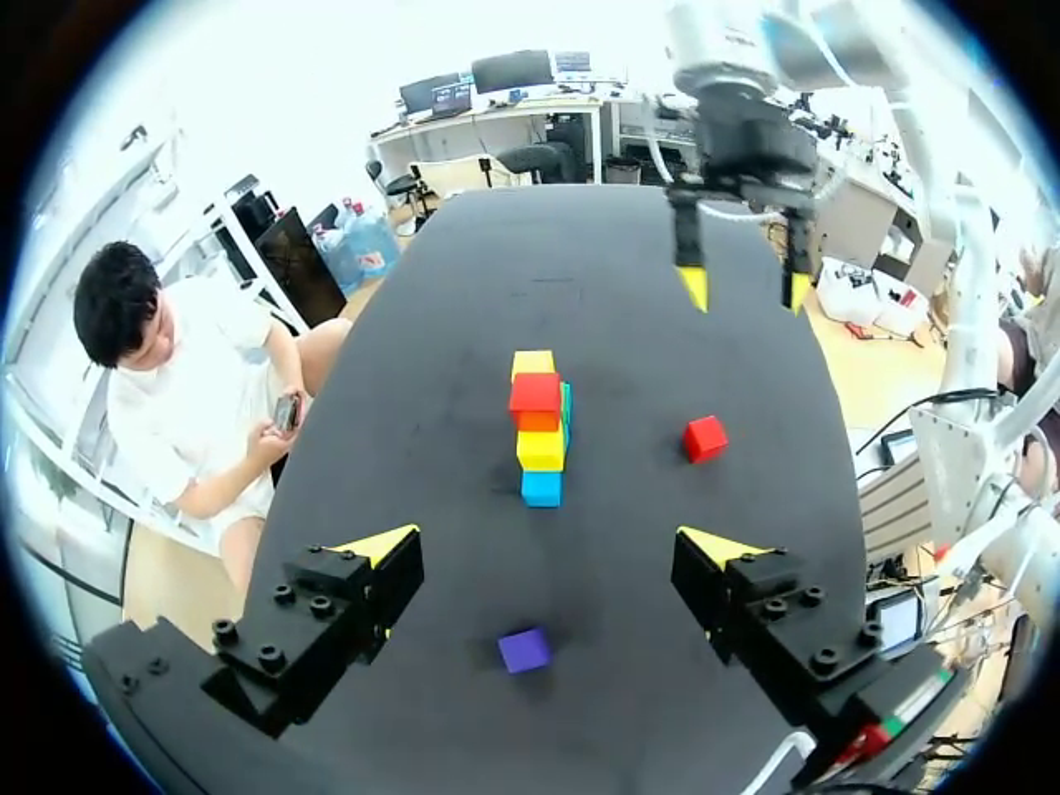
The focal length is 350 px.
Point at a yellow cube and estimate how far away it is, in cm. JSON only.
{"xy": [539, 448], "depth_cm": 23.7}
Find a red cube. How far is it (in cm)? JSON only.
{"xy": [704, 434], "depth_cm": 29.2}
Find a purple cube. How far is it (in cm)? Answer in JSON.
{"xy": [524, 650], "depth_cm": 21.2}
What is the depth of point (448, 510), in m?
0.31
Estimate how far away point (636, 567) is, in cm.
26.4
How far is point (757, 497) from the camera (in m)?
0.28
